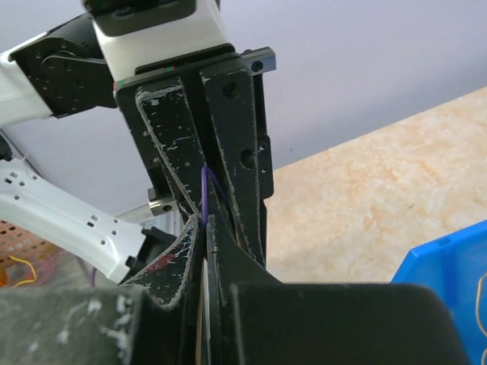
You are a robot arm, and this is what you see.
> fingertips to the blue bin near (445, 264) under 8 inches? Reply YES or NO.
NO.
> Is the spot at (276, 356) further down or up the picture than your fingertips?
Down.
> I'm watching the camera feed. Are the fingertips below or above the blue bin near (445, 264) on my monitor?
Above.
